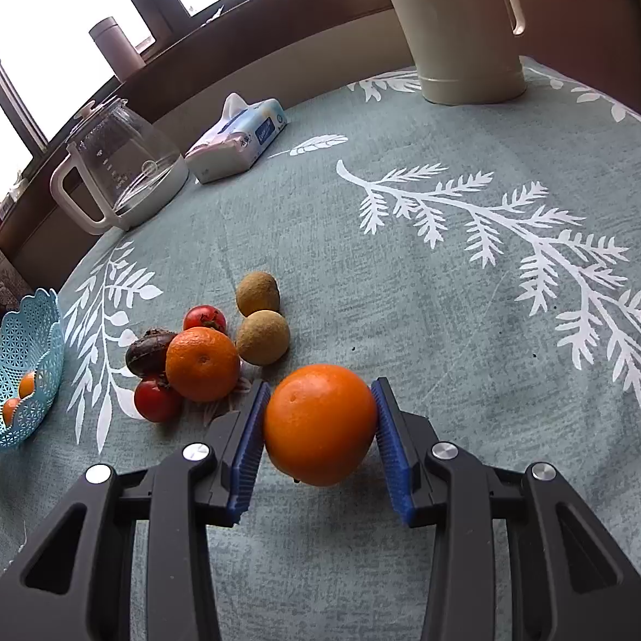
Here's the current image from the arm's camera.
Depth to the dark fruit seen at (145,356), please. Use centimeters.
17.2 cm

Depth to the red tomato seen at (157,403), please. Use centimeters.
16.4 cm

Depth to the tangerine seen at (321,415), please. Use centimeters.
9.4 cm

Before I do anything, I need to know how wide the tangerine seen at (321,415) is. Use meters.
0.034 m

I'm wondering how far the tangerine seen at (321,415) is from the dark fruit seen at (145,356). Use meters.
0.127 m

